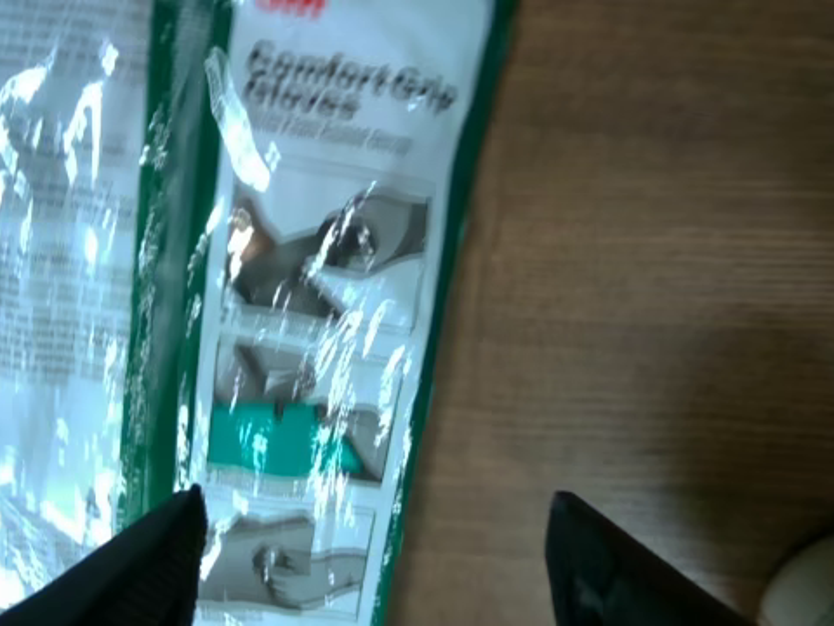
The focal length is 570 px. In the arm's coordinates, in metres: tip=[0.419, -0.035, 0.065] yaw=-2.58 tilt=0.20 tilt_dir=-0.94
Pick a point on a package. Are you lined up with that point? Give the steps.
Package: pixel (216, 148)
Going straight down, the gripper lands at: (379, 372)
Gap right in the image ≈ -0.045 m
Gap up in the image ≈ 0.064 m
Image right, in the arm's axes = (cos(yaw), sin(yaw)) = (cos(-2.58), sin(-2.58)) = (-0.846, -0.533)
Image up, in the arm's axes = (-sin(yaw), cos(yaw)) = (0.533, -0.846)
Move = gap right × image right + gap up × image up = -0.045 × (-0.846, -0.533) + 0.064 × (0.533, -0.846) = (0.072, -0.030) m
Goal = tip + move = (0.419, -0.035) + (0.072, -0.030) = (0.491, -0.065) m
Distance to move = √(0.072² + (-0.030)²) = 0.078 m
Lined up (within 0.02 m)? 0.078 ≥ 0.02, so no
